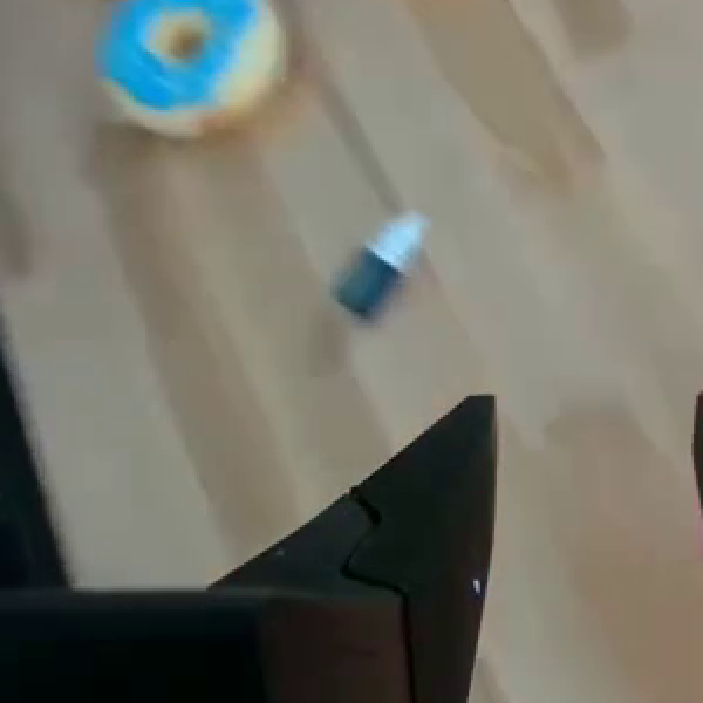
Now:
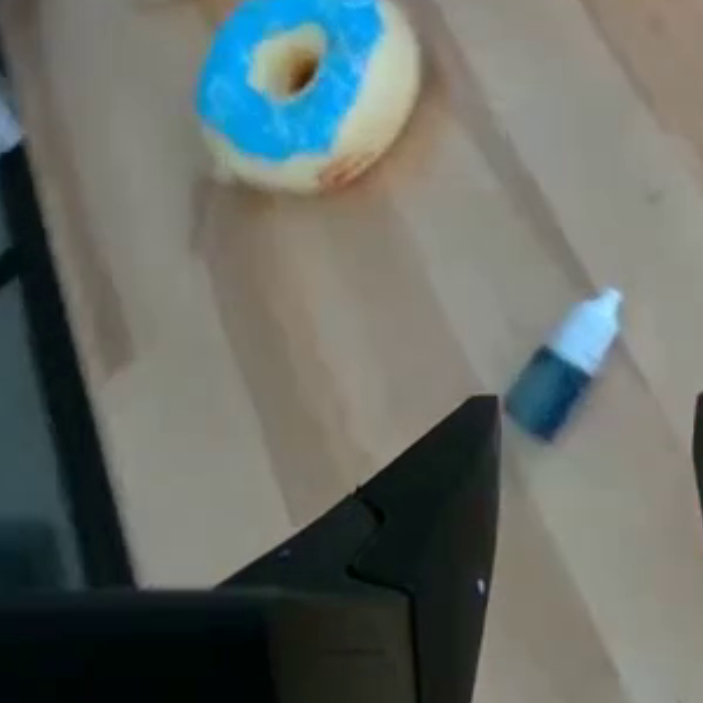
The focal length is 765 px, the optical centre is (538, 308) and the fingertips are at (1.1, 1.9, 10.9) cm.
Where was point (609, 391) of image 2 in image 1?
[414, 286]
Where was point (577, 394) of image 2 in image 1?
[390, 285]
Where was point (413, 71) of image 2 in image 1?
[278, 51]
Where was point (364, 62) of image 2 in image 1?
[240, 40]
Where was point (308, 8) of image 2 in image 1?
out of view
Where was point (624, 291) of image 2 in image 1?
[426, 214]
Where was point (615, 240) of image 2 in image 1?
[422, 177]
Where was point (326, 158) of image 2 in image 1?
[205, 110]
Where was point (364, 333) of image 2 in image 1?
[230, 245]
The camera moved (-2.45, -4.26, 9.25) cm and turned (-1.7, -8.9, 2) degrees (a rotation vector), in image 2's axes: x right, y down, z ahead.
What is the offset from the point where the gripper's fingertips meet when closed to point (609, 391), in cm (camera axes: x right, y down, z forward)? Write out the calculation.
In image 1: (414, 286)
Lens distortion: small
With the camera's turn undone = (414, 286) rotated by (1.7, 8.9, -2) degrees = (533, 266)
Parallax in y = 266 - 391 = -125 px
Pixels from centre = 266 - 308 = -42 px
Depth = (focal length * move down - pixels from centre * move ahead) / parallax = (765 * (-4.26) - (-42) * 9.25) / (-125) = (-3258.9 - (-388.5)) / (-125) = -2870.4 / (-125) = 23.0 cm
Right of the camera = (x - centre x) * depth / focal length = (609 - 538) * 23.0 / 765 = 2.1 cm
Down from the camera = (y - centre y) * depth / focal length = (391 - 308) * 23.0 / 765 = 2.5 cm
From the fingertips = (right, down, depth) - fingertips = (2.1, 2.5, 23.0) - (1.1, 1.9, 10.9) = (1.0, 0.6, 12.1) cm
Between the fingers? no
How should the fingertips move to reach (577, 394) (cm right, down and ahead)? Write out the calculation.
In image 1: (390, 285)
Lens distortion: small
With the camera's turn undone = (390, 285) rotated by (1.7, 8.9, -2) degrees = (509, 266)
Parallax in y = 266 - 394 = -128 px
Pixels from centre = 266 - 308 = -42 px
Depth = (focal length * move down - pixels from centre * move ahead) / parallax = (765 * (-4.26) - (-42) * 9.25) / (-128) = (-3258.9 - (-388.5)) / (-128) = -2870.4 / (-128) = 22.4 cm
Right of the camera = (x - centre x) * depth / focal length = (577 - 538) * 22.4 / 765 = 1.1 cm
Down from the camera = (y - centre y) * depth / focal length = (394 - 308) * 22.4 / 765 = 2.5 cm
From the fingertips = (right, down, depth) - fingertips = (1.1, 2.5, 22.4) - (1.1, 1.9, 10.9) = (0.0, 0.6, 11.5) cm
Between the fingers? no
